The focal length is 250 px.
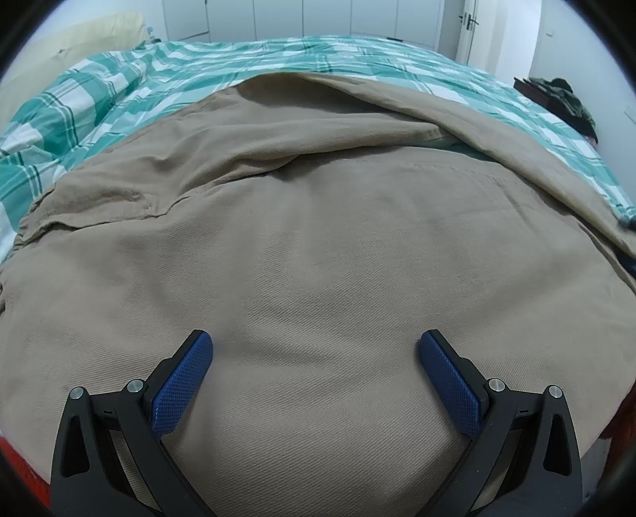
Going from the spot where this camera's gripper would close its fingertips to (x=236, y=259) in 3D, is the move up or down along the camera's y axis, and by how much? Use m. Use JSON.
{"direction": "up", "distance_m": 0.037}

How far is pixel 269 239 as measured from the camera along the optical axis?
0.129 meters

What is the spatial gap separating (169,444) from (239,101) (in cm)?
32.7

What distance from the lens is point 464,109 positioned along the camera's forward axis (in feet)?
0.651

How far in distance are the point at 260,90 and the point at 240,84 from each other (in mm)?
39

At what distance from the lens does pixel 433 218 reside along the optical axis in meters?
0.134

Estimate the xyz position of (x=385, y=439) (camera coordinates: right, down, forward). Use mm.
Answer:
(26, 66, 72)

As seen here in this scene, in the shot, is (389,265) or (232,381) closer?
(232,381)

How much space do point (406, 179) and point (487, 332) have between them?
0.368 feet

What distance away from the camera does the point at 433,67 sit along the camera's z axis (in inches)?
18.72

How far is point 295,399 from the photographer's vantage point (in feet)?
0.280

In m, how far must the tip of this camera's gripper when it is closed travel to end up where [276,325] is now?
0.033

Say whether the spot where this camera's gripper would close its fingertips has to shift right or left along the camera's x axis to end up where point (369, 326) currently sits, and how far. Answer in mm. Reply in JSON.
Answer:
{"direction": "right", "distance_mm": 24}

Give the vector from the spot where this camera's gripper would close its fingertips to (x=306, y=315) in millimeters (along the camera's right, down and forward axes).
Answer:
(-4, -12, -24)

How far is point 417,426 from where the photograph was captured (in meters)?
0.073

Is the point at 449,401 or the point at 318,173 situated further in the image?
the point at 318,173

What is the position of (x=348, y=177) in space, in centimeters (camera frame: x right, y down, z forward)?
(2.2, -5.8, 15.8)

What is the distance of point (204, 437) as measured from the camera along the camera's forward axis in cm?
7.1

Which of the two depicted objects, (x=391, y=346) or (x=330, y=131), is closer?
(x=391, y=346)

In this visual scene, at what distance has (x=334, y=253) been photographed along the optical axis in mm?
123

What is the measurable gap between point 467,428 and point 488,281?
8.3 cm

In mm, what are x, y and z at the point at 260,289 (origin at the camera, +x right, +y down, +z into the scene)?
(-25, 12, 111)

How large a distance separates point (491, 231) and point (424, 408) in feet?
0.381

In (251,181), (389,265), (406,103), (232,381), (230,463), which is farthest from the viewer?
(406,103)

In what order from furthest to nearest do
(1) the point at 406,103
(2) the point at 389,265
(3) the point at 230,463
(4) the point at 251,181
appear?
(1) the point at 406,103 → (4) the point at 251,181 → (2) the point at 389,265 → (3) the point at 230,463

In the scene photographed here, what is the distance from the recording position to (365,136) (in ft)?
0.559

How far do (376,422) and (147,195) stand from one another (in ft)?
0.685
